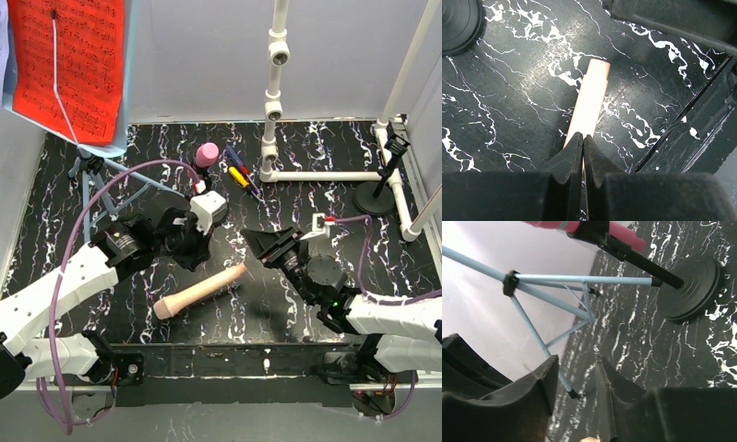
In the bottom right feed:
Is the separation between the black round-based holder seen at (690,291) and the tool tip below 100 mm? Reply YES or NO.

NO

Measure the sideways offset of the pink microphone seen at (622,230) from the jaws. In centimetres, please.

6.4 cm right, approximately.

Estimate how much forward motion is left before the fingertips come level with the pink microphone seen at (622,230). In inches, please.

About 9.0 in, forward only.

